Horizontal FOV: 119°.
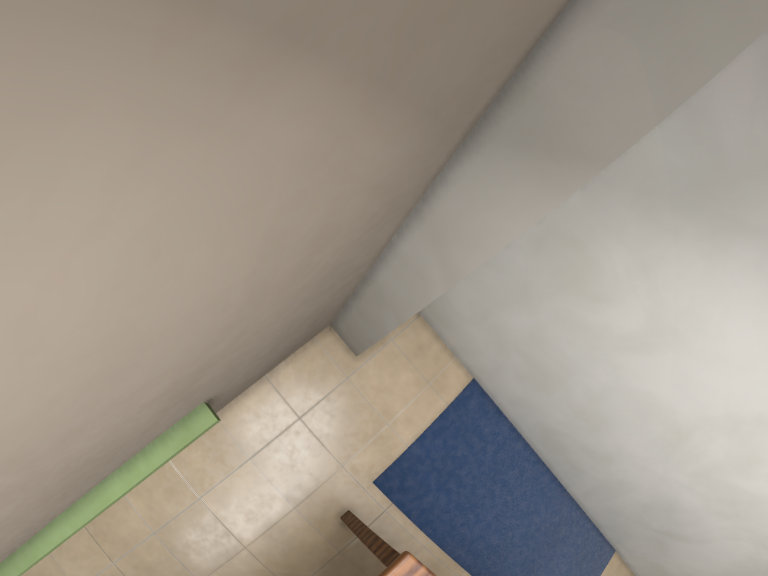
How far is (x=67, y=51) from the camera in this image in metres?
0.09

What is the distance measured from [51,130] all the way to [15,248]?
3.06 inches

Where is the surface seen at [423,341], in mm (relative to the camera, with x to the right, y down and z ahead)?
(205, 278, 1903)

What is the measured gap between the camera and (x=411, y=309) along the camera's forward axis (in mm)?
1122

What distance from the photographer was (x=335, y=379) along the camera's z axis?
1.69 m

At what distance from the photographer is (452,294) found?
1.65 meters

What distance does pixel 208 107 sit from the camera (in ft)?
0.59

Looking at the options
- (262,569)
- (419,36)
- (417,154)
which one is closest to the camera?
(419,36)

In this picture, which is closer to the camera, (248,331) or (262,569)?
(248,331)

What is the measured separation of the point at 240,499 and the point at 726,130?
2061 millimetres

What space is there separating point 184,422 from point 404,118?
1023mm

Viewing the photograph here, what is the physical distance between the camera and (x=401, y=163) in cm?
51.4

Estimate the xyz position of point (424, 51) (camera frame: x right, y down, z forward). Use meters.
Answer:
(0.036, -0.210, 0.282)

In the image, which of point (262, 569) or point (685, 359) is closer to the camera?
point (685, 359)

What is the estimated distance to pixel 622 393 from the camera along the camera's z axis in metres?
1.18

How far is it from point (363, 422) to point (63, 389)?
149.2cm

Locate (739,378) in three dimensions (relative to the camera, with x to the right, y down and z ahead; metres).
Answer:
(1.102, 0.281, 0.746)

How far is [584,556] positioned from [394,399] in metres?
1.73

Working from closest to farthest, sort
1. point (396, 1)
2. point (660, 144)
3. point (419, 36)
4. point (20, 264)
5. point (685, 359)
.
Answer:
point (20, 264) < point (396, 1) < point (419, 36) < point (660, 144) < point (685, 359)

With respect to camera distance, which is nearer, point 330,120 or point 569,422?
point 330,120

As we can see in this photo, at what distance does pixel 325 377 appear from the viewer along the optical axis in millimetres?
1678

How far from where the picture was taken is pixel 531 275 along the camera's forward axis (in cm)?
123.9

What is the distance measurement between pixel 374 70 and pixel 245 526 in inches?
67.58
